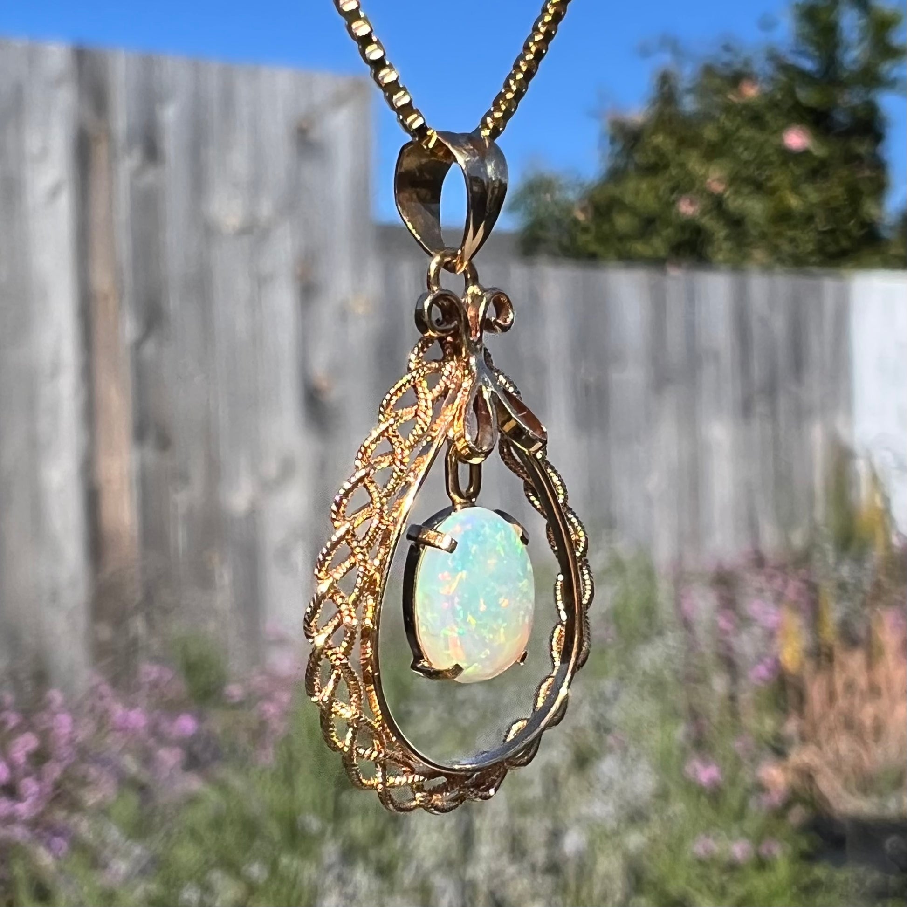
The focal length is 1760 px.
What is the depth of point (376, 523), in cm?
8.6
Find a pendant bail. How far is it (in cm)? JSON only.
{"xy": [430, 184], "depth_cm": 8.9}
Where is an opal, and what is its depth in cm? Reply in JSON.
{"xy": [475, 596], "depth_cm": 8.9}
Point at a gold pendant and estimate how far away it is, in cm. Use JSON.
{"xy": [392, 486], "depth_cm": 8.7}
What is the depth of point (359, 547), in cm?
8.6
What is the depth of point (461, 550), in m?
0.089
